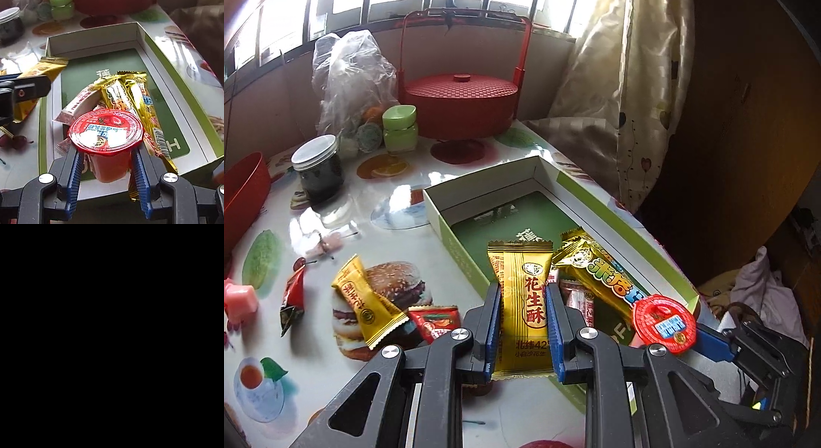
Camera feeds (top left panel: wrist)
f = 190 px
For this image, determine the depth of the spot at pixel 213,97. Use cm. roughly 21.2cm
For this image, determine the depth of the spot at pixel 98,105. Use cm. roughly 20.0cm
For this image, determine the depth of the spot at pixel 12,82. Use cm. roughly 11.3cm
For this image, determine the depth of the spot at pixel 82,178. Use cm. roughly 16.4cm
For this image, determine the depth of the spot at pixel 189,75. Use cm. roughly 24.0cm
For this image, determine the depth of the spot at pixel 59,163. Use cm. roughly 9.3cm
